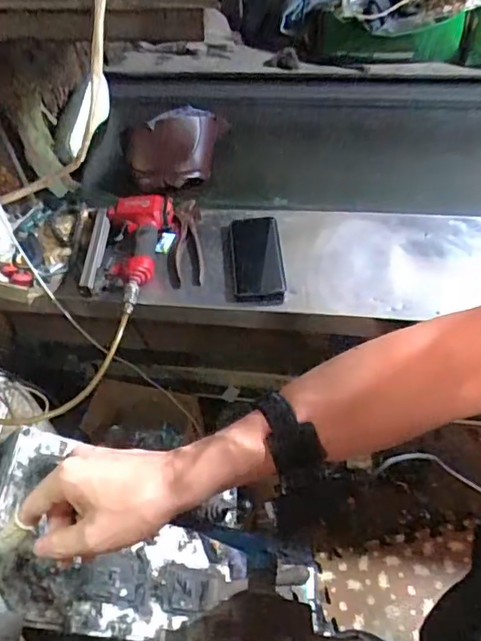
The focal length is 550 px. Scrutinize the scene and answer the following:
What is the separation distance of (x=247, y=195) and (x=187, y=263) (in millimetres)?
208

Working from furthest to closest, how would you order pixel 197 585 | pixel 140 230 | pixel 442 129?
pixel 442 129
pixel 140 230
pixel 197 585

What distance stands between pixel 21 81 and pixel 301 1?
511 mm

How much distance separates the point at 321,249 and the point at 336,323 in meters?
0.13

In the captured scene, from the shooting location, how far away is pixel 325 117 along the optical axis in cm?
101.7

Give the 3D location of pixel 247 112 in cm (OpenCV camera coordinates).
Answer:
(1.2, -39.1, 102.9)

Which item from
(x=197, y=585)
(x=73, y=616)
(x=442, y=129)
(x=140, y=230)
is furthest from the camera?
(x=442, y=129)

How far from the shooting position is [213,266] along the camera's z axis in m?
0.85

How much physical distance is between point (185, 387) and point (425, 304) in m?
0.72

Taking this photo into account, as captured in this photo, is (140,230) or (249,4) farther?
(249,4)

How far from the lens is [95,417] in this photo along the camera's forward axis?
124.9cm

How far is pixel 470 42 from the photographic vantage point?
967mm

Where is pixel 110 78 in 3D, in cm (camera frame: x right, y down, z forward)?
(-26.3, -48.9, 109.7)

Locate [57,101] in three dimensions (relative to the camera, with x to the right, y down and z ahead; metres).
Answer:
(-0.323, -0.387, 0.957)

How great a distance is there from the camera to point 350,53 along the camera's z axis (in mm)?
996

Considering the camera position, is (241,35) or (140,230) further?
(241,35)

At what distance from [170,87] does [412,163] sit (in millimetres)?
493

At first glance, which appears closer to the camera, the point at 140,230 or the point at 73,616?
the point at 73,616

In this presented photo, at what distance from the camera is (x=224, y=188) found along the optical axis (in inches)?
38.38

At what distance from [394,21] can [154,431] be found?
3.162 feet

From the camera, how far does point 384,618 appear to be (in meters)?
1.20

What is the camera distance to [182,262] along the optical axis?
34.33 inches

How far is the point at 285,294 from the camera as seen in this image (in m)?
0.81
